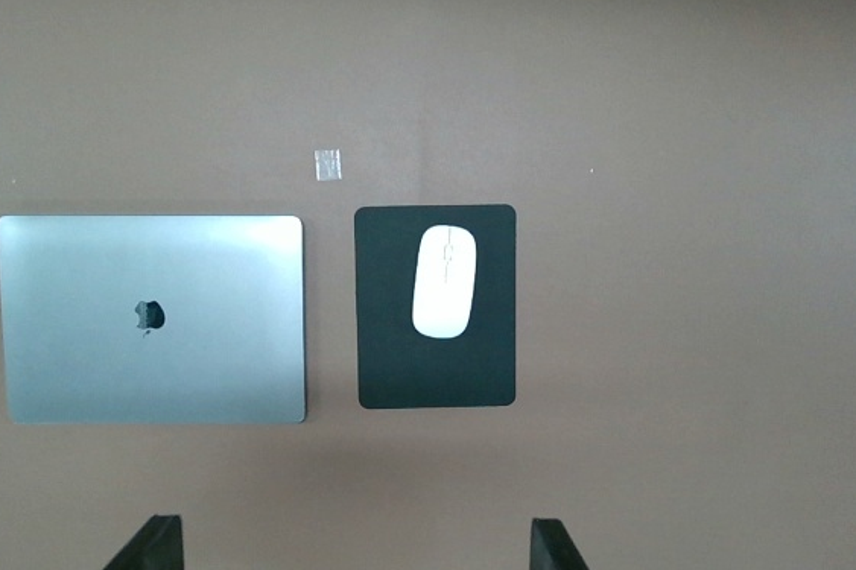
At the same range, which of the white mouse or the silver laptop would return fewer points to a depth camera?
the white mouse

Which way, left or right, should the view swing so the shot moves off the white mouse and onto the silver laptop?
left

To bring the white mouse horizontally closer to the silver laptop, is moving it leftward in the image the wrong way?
no

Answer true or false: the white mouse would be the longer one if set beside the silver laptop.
false

